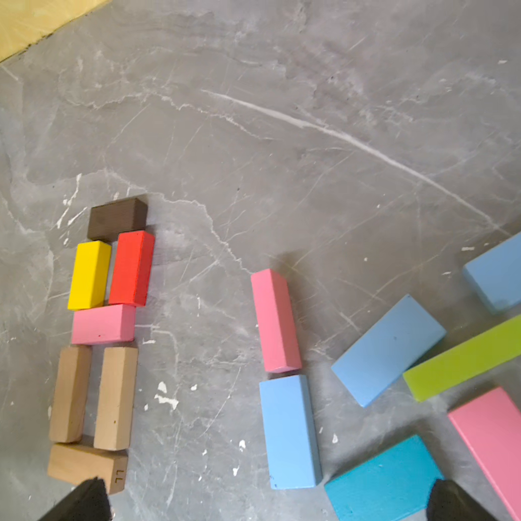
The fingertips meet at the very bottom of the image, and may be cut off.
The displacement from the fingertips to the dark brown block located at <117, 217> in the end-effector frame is 0.13 m to the left, 0.02 m up and 0.25 m forward.
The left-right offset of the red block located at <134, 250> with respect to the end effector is 0.11 m to the left.
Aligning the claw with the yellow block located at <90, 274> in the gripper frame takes 0.16 m to the left and 0.03 m down.
